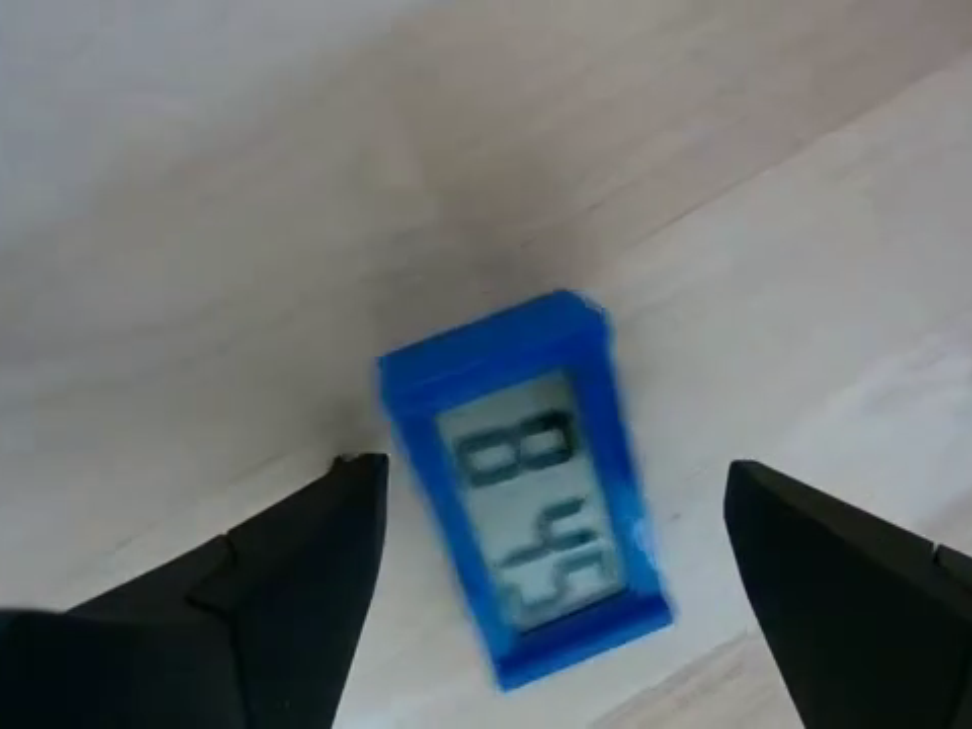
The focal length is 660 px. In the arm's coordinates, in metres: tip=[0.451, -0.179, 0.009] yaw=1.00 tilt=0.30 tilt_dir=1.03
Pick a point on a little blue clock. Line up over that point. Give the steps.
Little blue clock: pixel (529, 482)
Going straight down, the gripper lands at: (553, 483)
Error right in the picture ≈ -0.004 m
Error up in the picture ≈ 0.001 m
Picture right, in the arm's axes = (cos(yaw), sin(yaw)) = (cos(1.00), sin(1.00)) = (0.540, 0.841)
Picture up, in the arm's axes = (-sin(yaw), cos(yaw)) = (-0.841, 0.540)
Move = error right · picture right + error up · picture up = -0.004 · (0.540, 0.841) + 0.001 · (-0.841, 0.540) = (-0.003, -0.003) m
Goal = tip + move = (0.451, -0.179) + (-0.003, -0.003) = (0.448, -0.182) m
Length of the move = √((-0.003)² + (-0.003)²) = 0.004 m
Already lined up (within 0.02 m)? 0.004 < 0.02, so yes
